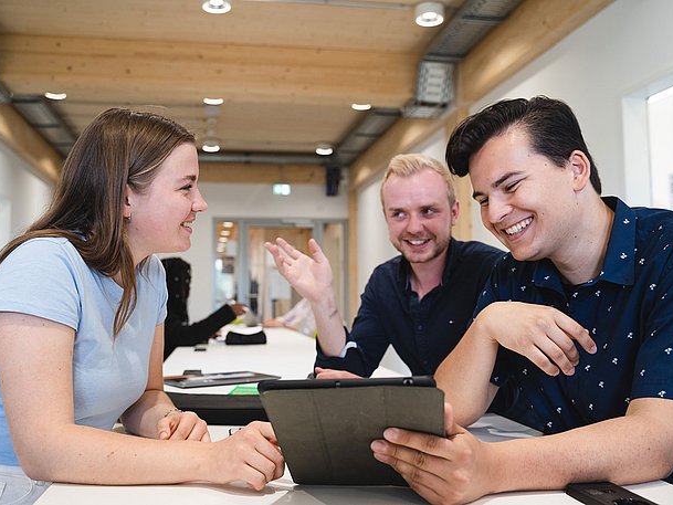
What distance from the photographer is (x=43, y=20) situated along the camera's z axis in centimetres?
555

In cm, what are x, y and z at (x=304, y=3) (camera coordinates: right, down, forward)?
(-26, -200, 524)

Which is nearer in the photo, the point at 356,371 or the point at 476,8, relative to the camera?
the point at 356,371

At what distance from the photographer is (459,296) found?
7.69ft

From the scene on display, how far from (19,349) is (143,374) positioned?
45 cm

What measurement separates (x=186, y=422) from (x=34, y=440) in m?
0.39

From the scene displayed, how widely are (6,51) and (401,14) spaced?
357cm

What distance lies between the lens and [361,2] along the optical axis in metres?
5.28

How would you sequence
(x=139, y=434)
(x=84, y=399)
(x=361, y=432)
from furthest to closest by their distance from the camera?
(x=139, y=434) → (x=84, y=399) → (x=361, y=432)

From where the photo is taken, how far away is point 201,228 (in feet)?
35.7

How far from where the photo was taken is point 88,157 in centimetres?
144

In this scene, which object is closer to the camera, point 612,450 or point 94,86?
point 612,450

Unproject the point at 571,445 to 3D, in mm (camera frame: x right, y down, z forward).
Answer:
(389, 320, 1089)

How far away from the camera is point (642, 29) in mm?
3858

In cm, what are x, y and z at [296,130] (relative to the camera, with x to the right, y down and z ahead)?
(-57, -173, 925)

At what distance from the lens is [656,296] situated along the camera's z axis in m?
1.32

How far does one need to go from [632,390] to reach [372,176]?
870 centimetres

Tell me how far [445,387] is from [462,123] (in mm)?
652

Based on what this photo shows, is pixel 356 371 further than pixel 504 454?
Yes

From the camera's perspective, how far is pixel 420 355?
243 cm

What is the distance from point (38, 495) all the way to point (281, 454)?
1.78ft

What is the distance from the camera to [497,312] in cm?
137

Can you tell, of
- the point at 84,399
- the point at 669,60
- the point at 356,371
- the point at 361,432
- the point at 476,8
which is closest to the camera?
the point at 361,432
